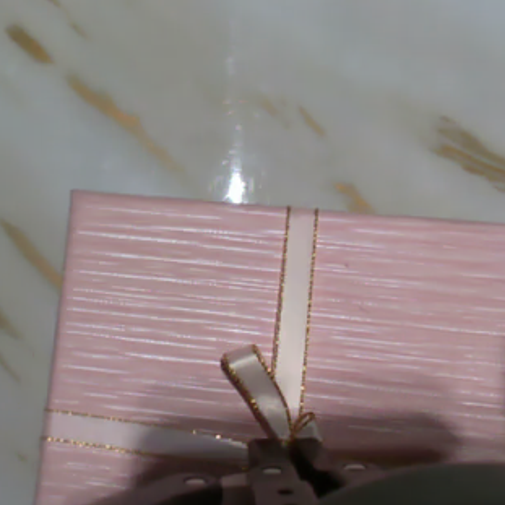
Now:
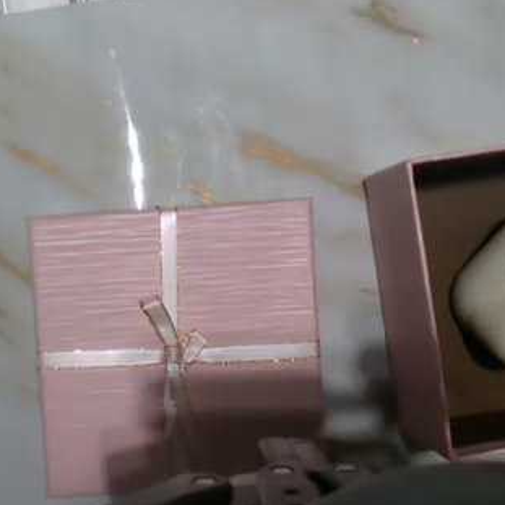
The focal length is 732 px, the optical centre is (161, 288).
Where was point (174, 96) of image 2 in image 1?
[338, 47]
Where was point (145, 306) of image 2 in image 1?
[231, 362]
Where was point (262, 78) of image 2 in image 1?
[480, 42]
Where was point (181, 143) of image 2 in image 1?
[335, 119]
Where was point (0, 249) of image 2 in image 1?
[29, 232]
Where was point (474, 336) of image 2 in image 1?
out of view
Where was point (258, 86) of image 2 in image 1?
[473, 53]
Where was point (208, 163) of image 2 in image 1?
[374, 156]
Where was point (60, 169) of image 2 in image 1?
[144, 128]
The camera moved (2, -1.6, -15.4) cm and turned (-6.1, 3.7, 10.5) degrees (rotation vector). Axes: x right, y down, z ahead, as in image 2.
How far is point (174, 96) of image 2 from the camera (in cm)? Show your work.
Same point in image 1: (338, 47)
Lens distortion: small
With the camera's turn undone = (338, 47) rotated by (6.1, -3.7, -10.5) degrees = (240, -64)
Parallax in y = -64 - 96 = -160 px
Pixels from centre = -64 - 288 = -352 px
Depth = (focal length * move down - pixels from centre * move ahead) / parallax = (732 * (-1.6) - (-352) * (-15.4)) / (-160) = (-1171.2 - 5420.8) / (-160) = -6592 / (-160) = 41.2 cm
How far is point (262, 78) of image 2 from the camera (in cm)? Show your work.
Same point in image 1: (480, 42)
Lens distortion: small
With the camera's turn undone = (480, 42) rotated by (6.1, -3.7, -10.5) degrees = (381, -93)
Parallax in y = -93 - 78 = -171 px
Pixels from centre = -93 - 288 = -381 px
Depth = (focal length * move down - pixels from centre * move ahead) / parallax = (732 * (-1.6) - (-381) * (-15.4)) / (-171) = (-1171.2 - 5867.4) / (-171) = -7038.6 / (-171) = 41.2 cm
